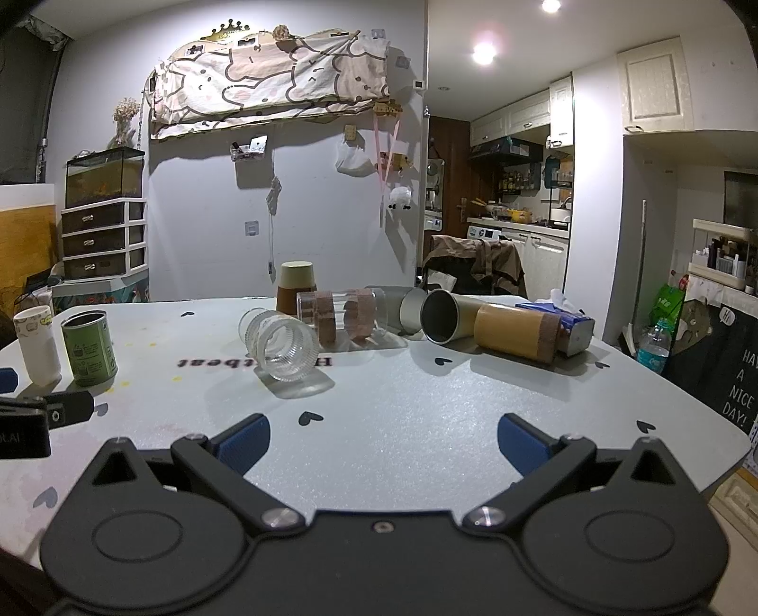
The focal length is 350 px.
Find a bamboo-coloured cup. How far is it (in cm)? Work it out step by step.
Pixel: (514, 332)
Edges: (511, 354), (520, 308)
Apparent size = √((520 − 511)² + (354 − 308)²) = 47 px
True size ≈ 6.6 cm
Depth = focal length × true size / apparent size = 350 × 6.6 / 47 = 49.1 cm
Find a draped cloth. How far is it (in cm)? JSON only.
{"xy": [474, 266], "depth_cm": 141.1}
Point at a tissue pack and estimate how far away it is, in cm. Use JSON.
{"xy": [564, 325], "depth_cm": 47.4}
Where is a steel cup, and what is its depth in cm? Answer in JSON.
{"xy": [443, 315], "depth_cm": 54.4}
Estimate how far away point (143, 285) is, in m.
1.168
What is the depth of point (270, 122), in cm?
109.3
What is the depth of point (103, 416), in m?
0.286
